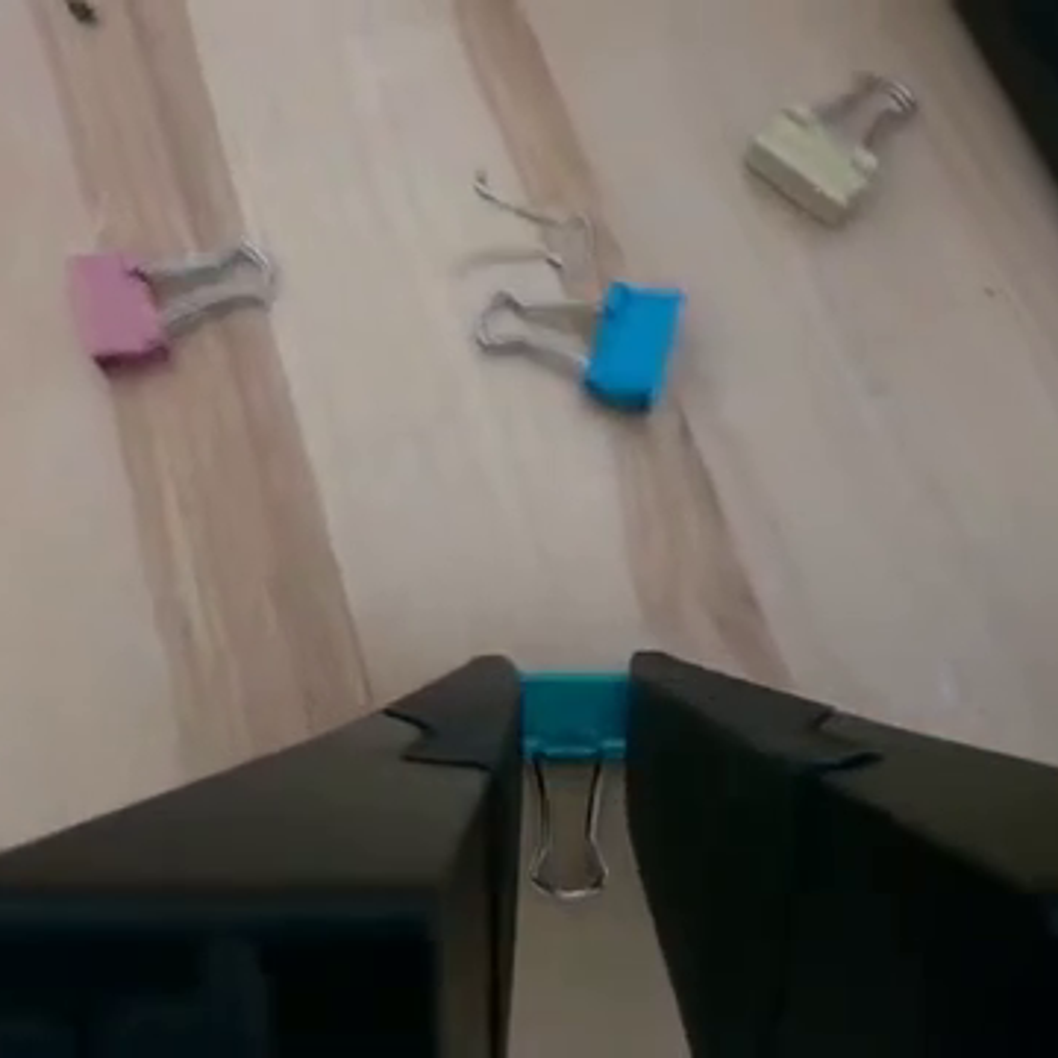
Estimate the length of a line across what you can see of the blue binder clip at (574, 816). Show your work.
True span ≈ 2.3 cm
Endpoints: (574, 674), (574, 900)
Span in the image = 900 − 674 = 226 px
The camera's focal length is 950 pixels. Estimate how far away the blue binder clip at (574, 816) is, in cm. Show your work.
Depth = focal length × true span / span in the image = 950 × 2.3 / 226 = 9.7 cm
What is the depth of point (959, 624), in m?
0.104
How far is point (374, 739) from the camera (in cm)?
6.8
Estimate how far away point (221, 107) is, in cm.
11.9
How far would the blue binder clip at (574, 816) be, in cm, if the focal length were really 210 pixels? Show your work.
Depth = focal length × true span / span in the image = 210 × 2.3 / 226 = 2.1 cm
